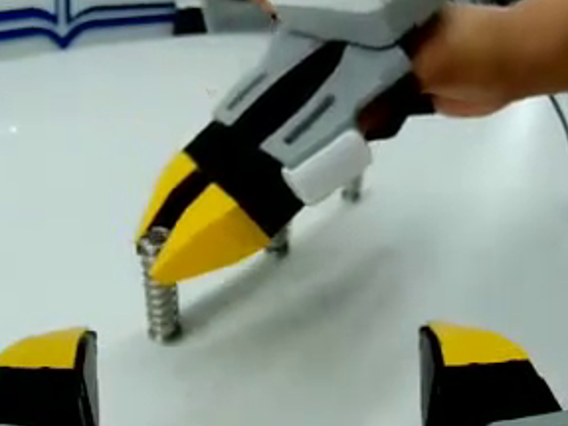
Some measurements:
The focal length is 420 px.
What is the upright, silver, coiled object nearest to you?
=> It looks like a metal spring standing on end.
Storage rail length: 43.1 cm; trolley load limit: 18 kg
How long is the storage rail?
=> The storage rail is 43.1 cm long.
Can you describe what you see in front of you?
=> A hand is holding a grey, black and yellow gripper over a smooth white surface, with its yellow tips around the top of a coiled metal piece. More metal pieces stand in a row behind it. At the top left there are dark blue lines on a white background.
If you stretched a string from the spot at [76, 149] straight to the spot at [555, 157], how long would it be? (in cm)
=> 57.3 cm.
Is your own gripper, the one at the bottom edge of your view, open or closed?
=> My gripper is open, with its two fingers far apart.
